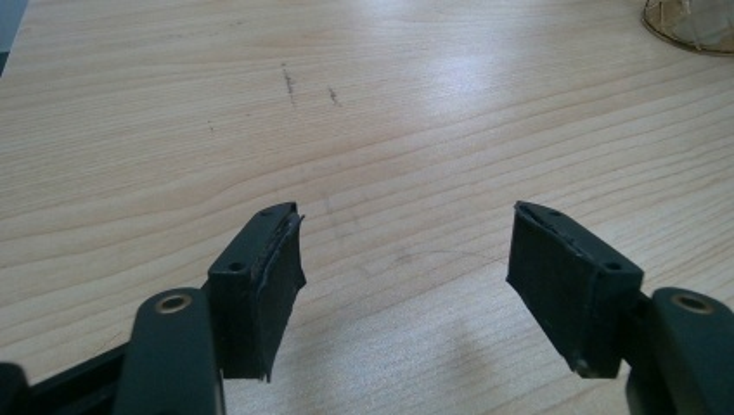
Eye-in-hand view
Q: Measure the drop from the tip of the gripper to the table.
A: About 3.0 centimetres.
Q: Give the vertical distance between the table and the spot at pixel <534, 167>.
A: About 0.0 centimetres.
